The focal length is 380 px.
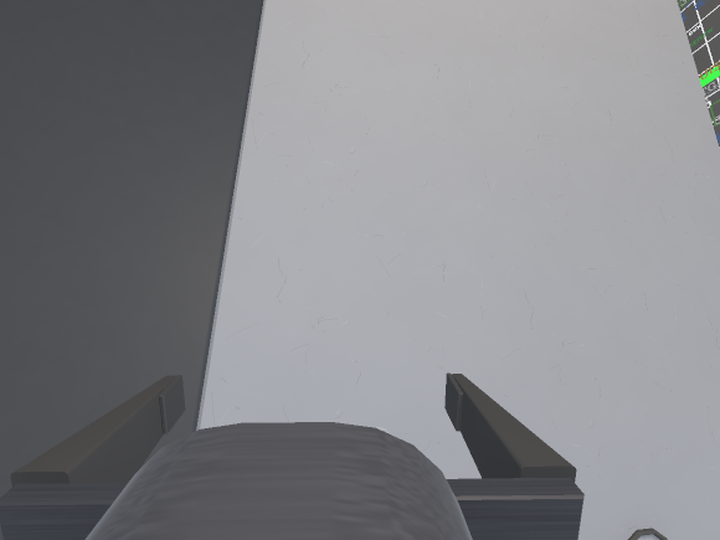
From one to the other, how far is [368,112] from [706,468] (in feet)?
1.279

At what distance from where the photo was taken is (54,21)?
50.08 inches

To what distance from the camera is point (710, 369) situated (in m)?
0.337

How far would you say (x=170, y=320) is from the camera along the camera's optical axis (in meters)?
1.092

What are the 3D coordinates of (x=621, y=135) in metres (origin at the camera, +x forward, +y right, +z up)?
(0.400, 0.264, 0.135)

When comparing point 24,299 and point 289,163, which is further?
point 24,299

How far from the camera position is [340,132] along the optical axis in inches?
11.96

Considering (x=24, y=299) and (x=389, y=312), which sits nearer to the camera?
(x=389, y=312)

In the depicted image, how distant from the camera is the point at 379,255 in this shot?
0.919 ft

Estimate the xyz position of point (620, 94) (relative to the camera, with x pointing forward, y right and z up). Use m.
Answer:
(0.420, 0.275, 0.185)

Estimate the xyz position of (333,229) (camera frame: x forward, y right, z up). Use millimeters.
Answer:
(276, -20, 29)

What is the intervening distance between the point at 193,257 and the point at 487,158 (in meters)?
1.037

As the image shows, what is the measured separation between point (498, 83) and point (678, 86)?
0.823 ft

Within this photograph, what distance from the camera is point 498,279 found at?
0.995ft

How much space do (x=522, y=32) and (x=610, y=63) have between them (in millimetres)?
111

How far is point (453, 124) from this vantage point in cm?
34.0

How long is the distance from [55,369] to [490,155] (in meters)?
1.170

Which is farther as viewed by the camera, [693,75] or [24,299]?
[24,299]

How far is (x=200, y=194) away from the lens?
1.233m

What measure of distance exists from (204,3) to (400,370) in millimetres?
1734

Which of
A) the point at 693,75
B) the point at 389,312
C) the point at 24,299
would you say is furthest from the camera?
the point at 24,299

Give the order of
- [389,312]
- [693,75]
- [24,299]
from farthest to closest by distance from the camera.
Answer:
[24,299] > [693,75] > [389,312]

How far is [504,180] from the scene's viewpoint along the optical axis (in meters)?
0.337
